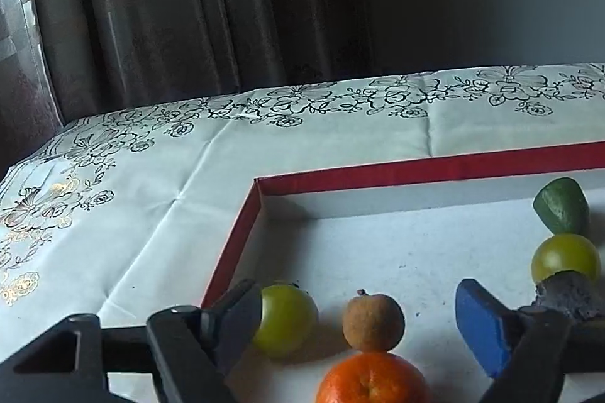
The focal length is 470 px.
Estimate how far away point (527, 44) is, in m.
1.028
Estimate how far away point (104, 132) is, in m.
0.500
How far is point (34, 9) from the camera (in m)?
0.502
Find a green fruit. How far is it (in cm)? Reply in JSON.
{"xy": [566, 251], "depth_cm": 20.5}
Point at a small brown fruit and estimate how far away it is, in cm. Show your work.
Location: (373, 319)
Edge pixels: (343, 316), (404, 329)
Size in pixels = sqrt((404 - 343)^2 + (329 - 316)^2) = 62 px
Actual size: about 2.4 cm
Distance = focal length * actual size / size in pixels = 470 * 2.4 / 62 = 18.2 cm
